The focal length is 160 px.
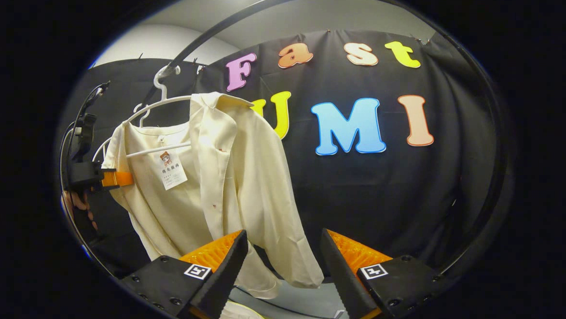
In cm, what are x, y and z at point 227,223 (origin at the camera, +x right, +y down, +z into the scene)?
(-9.2, 11.8, 22.2)

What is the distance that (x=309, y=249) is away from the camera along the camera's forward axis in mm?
298

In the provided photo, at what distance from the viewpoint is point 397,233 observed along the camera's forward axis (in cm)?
62.8

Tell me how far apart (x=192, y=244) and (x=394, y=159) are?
0.871 metres

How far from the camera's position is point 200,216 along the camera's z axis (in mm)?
263

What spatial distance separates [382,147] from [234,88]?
100.7 centimetres

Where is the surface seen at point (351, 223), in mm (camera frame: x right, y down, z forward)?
(379, 400, 729)

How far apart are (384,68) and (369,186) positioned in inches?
29.21

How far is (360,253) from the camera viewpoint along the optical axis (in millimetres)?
83

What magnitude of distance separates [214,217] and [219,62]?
1383 millimetres

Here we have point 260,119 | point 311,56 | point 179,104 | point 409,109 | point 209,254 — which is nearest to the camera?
point 209,254

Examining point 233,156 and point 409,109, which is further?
point 409,109

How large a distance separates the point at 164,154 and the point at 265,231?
0.267m

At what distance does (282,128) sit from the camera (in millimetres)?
823

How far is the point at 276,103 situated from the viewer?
2.705 ft

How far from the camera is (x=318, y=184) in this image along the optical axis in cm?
77.5

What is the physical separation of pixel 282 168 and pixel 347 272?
0.750ft

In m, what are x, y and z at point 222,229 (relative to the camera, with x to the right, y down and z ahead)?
(-0.102, 0.130, 0.218)

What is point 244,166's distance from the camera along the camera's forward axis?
238mm

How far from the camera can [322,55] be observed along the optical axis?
2.256 ft

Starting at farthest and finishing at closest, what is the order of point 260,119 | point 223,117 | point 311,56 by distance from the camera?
point 311,56
point 260,119
point 223,117

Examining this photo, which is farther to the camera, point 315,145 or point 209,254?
point 315,145

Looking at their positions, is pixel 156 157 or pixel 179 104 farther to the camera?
pixel 179 104
